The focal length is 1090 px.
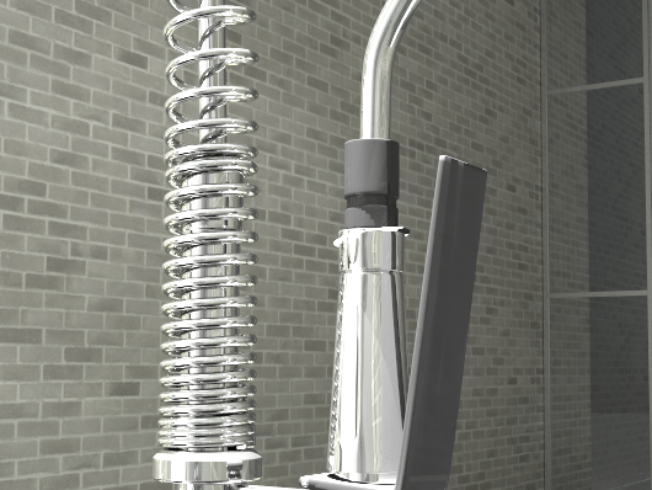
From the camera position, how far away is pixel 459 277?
33 cm

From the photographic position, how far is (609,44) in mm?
10254

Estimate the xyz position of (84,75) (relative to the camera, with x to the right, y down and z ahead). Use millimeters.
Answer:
(-1220, -854, 5590)

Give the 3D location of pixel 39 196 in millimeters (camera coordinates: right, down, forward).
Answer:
(-1370, -232, 5301)

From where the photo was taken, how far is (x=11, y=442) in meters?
5.07

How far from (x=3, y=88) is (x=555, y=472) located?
268 inches

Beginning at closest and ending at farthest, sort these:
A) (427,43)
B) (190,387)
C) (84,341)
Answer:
(190,387), (84,341), (427,43)

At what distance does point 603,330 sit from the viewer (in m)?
10.0

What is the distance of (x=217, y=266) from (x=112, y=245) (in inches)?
213

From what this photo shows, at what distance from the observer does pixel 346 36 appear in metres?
7.68

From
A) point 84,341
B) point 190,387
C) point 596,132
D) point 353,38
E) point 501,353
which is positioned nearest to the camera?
point 190,387

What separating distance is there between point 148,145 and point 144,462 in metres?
1.69

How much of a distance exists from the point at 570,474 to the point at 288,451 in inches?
164

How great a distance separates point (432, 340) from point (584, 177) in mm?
10256

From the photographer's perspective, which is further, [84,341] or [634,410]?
[634,410]

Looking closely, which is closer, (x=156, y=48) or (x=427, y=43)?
(x=156, y=48)

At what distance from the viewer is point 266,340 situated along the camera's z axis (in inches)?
265

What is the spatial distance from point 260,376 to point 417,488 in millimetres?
6388

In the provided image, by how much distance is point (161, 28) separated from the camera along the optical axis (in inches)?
240

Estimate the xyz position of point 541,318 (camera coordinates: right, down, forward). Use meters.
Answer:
(2.06, 0.70, 10.33)

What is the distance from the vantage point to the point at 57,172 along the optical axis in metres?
5.40

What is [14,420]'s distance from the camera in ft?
16.7

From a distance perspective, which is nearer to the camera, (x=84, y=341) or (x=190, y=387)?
(x=190, y=387)
